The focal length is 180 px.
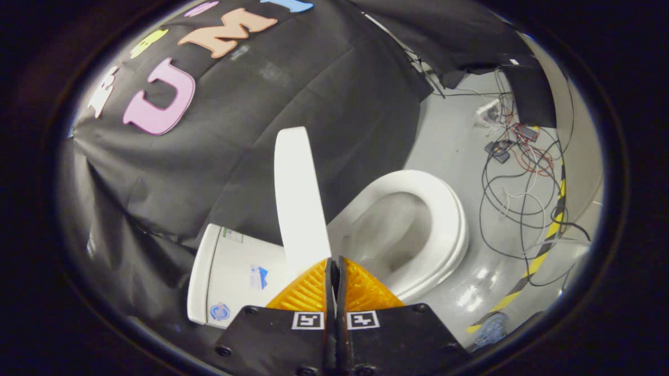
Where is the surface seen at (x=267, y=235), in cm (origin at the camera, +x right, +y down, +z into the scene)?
(-28.5, 23.0, 72.4)

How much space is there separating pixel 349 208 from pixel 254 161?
15.10 inches

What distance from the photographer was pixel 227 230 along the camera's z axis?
1.453 ft

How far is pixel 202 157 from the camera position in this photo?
0.515 m

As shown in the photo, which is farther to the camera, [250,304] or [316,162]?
[316,162]

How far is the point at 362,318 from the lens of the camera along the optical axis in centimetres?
6.1

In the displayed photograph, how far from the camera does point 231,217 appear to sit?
2.075 ft

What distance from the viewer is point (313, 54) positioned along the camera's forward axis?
531 mm

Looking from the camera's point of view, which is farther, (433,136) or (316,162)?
(433,136)

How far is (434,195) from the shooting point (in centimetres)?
31.9

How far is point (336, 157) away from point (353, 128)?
157mm

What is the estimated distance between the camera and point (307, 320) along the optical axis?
6.0 cm

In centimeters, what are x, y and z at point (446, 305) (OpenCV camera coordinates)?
(37.1, 44.8, 40.3)

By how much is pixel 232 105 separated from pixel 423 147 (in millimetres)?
915

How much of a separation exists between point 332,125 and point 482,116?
76.5 centimetres

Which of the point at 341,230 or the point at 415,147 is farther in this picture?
the point at 415,147

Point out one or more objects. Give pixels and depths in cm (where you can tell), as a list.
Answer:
- tank (229,273): 32.1 cm
- lid (297,197)

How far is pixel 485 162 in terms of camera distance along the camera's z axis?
1.895ft
